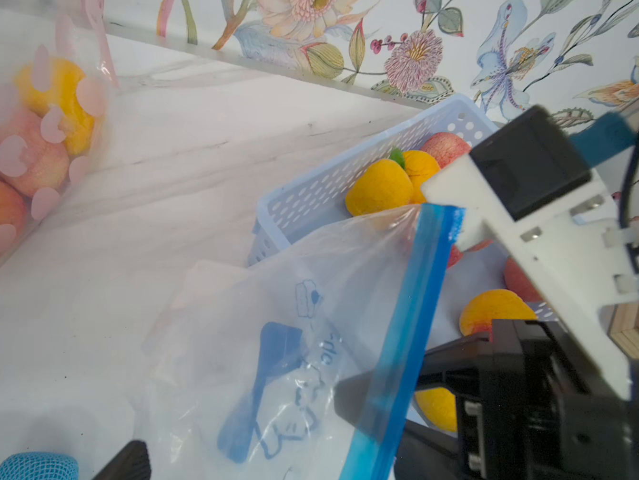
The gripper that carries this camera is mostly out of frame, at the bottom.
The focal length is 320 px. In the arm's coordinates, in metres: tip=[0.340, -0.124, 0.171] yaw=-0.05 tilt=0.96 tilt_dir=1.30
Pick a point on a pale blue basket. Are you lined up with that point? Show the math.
Pale blue basket: at (315, 197)
Spot straight below the gripper: (209, 451)
Gap right in the picture ≈ 0.076 m
Gap up in the picture ≈ 0.198 m
Picture right, in the arm's axes = (cos(yaw), sin(yaw)) = (cos(-0.05), sin(-0.05)) = (0.999, -0.050)
Picture up, in the arm's axes = (-sin(yaw), cos(yaw)) = (0.050, 0.999)
Move = gap right · picture right + gap up · picture up = 0.076 · (0.999, -0.050) + 0.198 · (0.050, 0.999) = (0.086, 0.194) m
Target = tip + move = (0.340, -0.124) + (0.086, 0.194) = (0.426, 0.070) m
Distance to move = √(0.086² + 0.194²) = 0.212 m
Lined up (within 0.02 m)? 0.212 ≥ 0.02, so no
